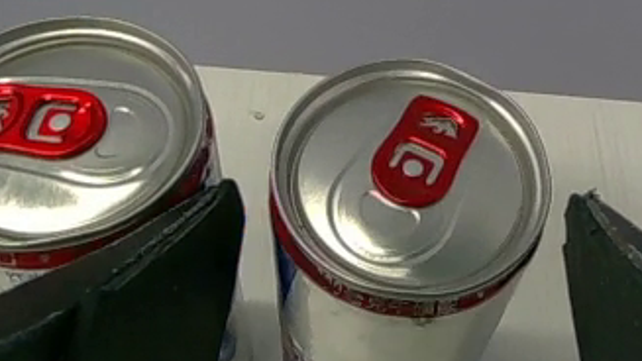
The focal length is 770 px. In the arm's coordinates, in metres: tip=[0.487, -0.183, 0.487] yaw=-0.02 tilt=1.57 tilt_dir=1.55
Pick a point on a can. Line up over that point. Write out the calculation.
Can: at (63, 132)
Spot straight below the gripper: (402, 208)
Offset right in the image ≈ -0.062 m
Offset up in the image ≈ 0.002 m
Image right, in the arm's axes = (cos(yaw), sin(yaw)) = (cos(-0.02), sin(-0.02)) = (1.000, -0.020)
Image up, in the arm's axes = (-sin(yaw), cos(yaw)) = (0.020, 1.000)
Move = offset right × image right + offset up × image up = -0.062 × (1.000, -0.020) + 0.002 × (0.020, 1.000) = (-0.062, 0.003) m
Target = tip + move = (0.487, -0.183) + (-0.062, 0.003) = (0.425, -0.180) m
Distance to move = √((-0.062)² + 0.003²) = 0.062 m
Lined up to begin with (within 0.02 m)? 0.062 ≥ 0.02, so no
